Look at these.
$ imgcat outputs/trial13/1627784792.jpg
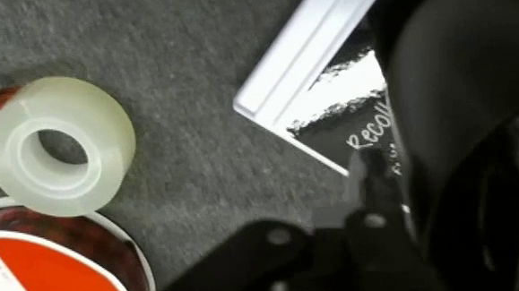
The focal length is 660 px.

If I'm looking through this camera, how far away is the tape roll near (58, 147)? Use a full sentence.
The range from the camera to the tape roll near (58, 147) is 273 mm.
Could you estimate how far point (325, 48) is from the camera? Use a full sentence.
Point (325, 48) has a depth from the camera of 243 mm.
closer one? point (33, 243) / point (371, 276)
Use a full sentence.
Of point (33, 243) and point (371, 276), the shallower in depth is point (371, 276).
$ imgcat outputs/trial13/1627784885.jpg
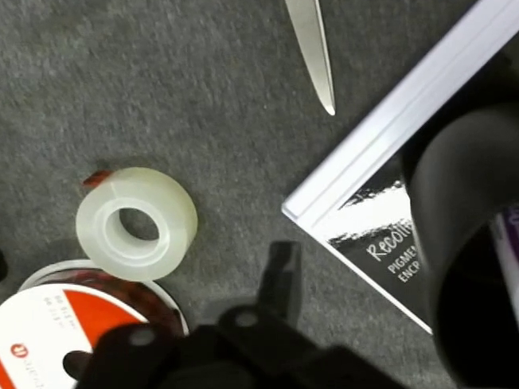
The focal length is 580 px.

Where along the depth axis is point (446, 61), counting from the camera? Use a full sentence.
The z-distance from the camera to point (446, 61) is 250 mm.
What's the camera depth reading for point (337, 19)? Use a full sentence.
From where the picture was taken, point (337, 19) is about 259 mm away.
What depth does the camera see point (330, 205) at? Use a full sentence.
Point (330, 205) appears at a camera distance of 282 mm.
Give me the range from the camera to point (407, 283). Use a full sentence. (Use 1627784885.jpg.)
The z-distance from the camera to point (407, 283) is 290 mm.
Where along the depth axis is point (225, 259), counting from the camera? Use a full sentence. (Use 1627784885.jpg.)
Point (225, 259) lies at roughly 313 mm from the camera.
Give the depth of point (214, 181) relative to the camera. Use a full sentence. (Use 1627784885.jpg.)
The depth of point (214, 181) is 298 mm.
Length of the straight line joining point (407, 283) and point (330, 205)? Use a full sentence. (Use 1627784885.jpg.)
The real-world distance between point (407, 283) and point (330, 205) is approximately 58 mm.
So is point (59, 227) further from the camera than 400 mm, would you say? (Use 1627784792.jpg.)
nope
